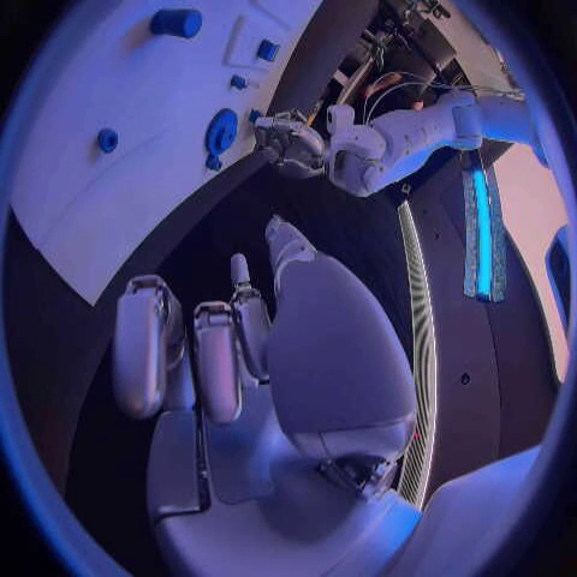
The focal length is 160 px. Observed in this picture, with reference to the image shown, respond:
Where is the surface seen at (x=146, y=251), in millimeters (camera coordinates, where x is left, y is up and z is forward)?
(206, 43, 188)

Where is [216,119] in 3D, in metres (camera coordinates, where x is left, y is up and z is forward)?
(0.087, 0.175, 0.156)

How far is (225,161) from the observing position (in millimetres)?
257

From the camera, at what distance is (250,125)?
9.67 inches

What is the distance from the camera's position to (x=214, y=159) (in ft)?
0.67

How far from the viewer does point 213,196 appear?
0.31 meters

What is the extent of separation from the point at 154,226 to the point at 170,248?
89 mm

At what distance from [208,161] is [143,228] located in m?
0.12

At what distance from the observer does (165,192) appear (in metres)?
0.16

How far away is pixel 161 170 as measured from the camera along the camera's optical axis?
13.5 cm

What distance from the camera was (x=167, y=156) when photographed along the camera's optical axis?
13.2 cm

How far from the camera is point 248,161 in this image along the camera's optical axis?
1.185ft

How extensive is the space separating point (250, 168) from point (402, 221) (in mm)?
2304

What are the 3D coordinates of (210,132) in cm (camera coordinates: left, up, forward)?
(9.5, 16.3, 16.3)

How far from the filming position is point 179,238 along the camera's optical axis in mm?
276
